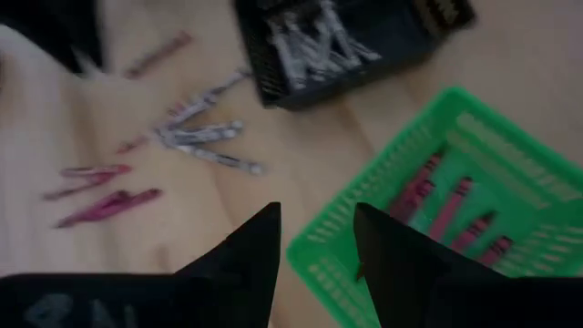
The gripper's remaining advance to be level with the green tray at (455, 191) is 9.7 centimeters.
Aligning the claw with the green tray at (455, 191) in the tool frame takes 10.7 centimeters right and 3.4 centimeters down.
